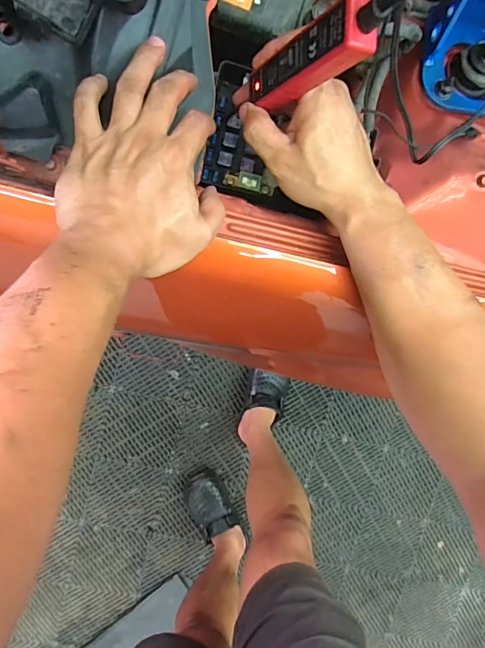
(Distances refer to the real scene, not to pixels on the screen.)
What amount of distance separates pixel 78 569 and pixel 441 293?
1331 millimetres

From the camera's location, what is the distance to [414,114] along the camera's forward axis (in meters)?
0.45

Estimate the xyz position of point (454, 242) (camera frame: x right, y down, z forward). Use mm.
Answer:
(227, -87, 450)

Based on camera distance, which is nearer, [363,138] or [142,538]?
[363,138]

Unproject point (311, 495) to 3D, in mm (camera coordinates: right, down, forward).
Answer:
(207, 516, 1259)

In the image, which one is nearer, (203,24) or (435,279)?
(435,279)

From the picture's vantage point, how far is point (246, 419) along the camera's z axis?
1.11m

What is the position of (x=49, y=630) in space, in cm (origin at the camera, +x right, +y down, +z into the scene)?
(-57.9, 91.6, 125.4)

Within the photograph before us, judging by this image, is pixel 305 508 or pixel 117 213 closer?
pixel 117 213

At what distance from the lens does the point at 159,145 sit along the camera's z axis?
0.30m

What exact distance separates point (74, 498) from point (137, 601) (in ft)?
1.27

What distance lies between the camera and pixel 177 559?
1249 mm

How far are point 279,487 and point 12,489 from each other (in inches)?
29.17

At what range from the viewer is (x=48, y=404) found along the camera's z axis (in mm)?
188

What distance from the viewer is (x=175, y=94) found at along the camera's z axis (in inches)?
12.48

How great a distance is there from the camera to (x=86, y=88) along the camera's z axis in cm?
30.2

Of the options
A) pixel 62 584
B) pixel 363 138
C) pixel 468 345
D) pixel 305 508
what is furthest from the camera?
pixel 62 584

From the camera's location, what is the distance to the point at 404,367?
0.33 m

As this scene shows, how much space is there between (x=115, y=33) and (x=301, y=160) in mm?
165

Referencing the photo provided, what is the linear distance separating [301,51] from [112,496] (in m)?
1.23

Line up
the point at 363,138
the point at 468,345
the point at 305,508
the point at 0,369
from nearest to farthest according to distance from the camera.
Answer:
the point at 0,369
the point at 468,345
the point at 363,138
the point at 305,508

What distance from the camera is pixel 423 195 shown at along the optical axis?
421 mm

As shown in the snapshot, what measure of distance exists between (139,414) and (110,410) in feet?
0.27
